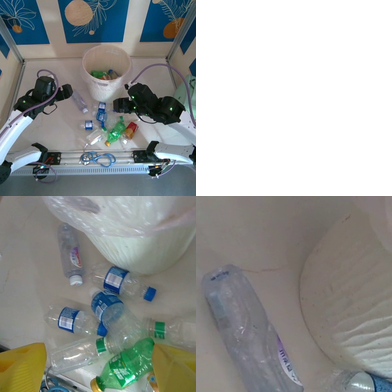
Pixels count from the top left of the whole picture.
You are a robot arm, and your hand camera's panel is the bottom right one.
depth of the spot at pixel (344,357): 0.363 m
depth of the spot at pixel (338,214): 0.486 m
depth of the spot at pixel (198,323): 0.341 m
depth of the spot at pixel (246,289): 0.326 m
depth of the spot at pixel (373,339): 0.300 m
depth of the spot at pixel (341,315): 0.322 m
viewer distance to the spot at pixel (357,250): 0.278 m
real distance the spot at pixel (198,323) to the spot at pixel (357,250): 0.188 m
